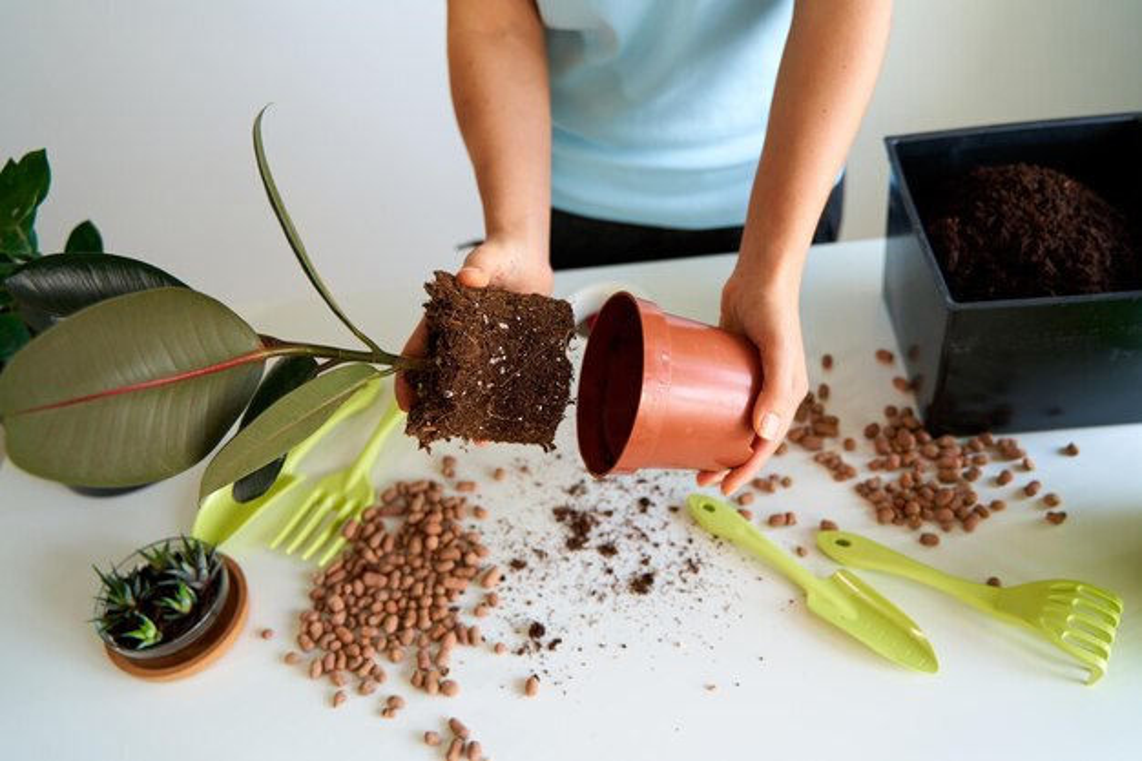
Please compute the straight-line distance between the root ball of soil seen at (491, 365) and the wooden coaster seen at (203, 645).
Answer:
313 millimeters.
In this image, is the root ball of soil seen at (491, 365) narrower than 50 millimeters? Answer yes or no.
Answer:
No.
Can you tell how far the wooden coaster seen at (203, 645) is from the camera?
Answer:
1096 millimeters.
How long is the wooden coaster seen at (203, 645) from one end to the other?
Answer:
98 millimeters.
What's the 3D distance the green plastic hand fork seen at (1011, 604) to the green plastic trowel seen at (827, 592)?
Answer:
128 millimeters.
